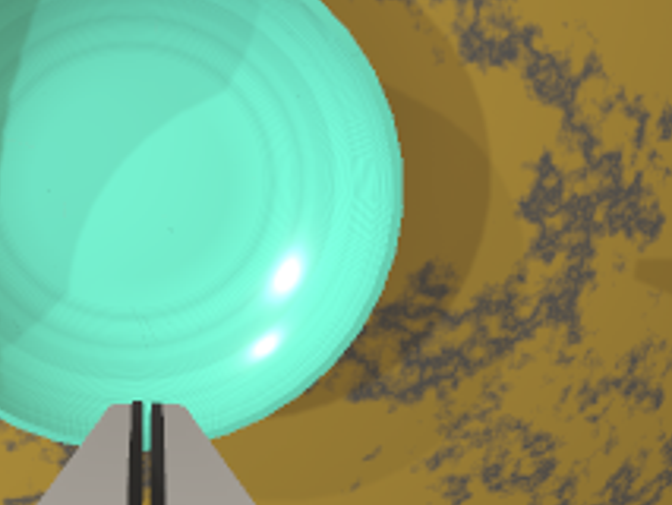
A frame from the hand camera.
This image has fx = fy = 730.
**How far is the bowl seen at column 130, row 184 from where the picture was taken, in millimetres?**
209

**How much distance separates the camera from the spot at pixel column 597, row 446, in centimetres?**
30.6

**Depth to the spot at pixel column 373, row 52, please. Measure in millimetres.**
219

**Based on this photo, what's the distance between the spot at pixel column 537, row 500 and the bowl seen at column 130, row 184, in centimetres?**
22.6

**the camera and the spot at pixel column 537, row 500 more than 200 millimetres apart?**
Yes.

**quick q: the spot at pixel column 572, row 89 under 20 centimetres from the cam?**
No.

